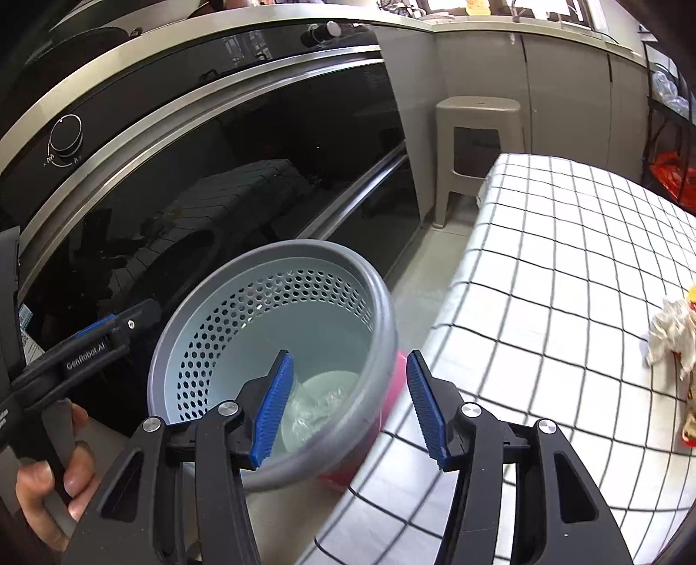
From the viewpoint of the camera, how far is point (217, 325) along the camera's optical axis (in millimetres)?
322

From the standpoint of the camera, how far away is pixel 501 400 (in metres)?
0.146

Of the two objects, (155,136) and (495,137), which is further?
(495,137)

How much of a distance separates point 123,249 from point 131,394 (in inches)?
7.87

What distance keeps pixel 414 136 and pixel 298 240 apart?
609 millimetres

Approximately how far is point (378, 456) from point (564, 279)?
0.216 meters

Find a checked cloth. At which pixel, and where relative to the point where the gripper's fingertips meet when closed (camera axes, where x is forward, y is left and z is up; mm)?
(565, 260), offset (68, -210, 72)

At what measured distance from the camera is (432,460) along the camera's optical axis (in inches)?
5.38

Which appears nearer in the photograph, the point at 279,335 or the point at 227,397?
the point at 227,397

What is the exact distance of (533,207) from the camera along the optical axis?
0.844 feet

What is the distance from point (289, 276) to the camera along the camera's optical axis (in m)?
0.327

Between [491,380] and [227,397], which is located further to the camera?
[227,397]

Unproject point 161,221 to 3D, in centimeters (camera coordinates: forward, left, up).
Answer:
(25.4, 22.6, 9.1)

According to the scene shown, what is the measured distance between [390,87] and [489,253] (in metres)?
0.565

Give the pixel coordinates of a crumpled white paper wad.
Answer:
[672, 334]

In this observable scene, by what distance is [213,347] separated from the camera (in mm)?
324

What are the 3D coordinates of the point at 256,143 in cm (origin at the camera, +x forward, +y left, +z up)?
(32.2, 13.4, 22.1)

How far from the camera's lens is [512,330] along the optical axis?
176mm

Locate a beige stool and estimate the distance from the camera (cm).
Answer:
[478,114], 58.1 cm

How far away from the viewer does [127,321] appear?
0.132 metres
